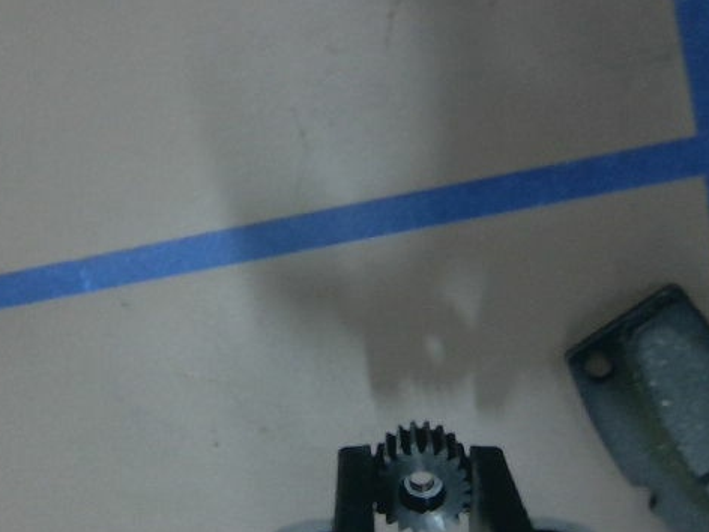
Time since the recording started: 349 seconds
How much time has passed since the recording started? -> 349 seconds
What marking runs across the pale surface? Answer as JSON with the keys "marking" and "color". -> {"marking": "straight stripe of tape", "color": "blue"}
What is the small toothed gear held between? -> The two dark gripper fingers
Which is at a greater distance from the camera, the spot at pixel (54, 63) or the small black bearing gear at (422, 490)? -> the spot at pixel (54, 63)
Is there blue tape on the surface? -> Yes, there is.
